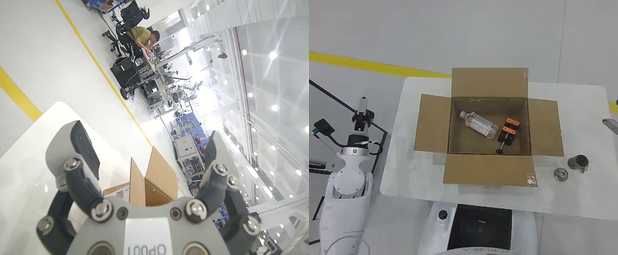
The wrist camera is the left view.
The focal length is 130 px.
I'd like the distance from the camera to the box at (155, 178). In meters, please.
0.448 m
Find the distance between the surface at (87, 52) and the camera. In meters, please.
1.894 m
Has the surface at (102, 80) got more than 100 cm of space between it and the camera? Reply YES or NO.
YES
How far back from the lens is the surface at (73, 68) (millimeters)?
1459 mm
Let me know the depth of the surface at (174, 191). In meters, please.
0.571 m
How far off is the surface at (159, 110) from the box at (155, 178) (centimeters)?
414.1 cm
